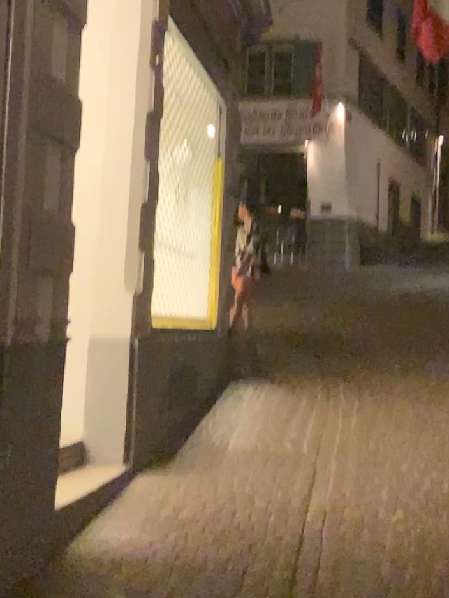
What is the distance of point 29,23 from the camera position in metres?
3.92

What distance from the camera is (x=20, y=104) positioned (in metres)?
3.91

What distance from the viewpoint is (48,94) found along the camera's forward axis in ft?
13.5

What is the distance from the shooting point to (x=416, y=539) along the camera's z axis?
494cm

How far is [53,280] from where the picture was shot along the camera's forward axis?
14.0ft

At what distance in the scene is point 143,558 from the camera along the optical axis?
15.0 feet

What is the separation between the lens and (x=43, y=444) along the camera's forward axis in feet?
14.2
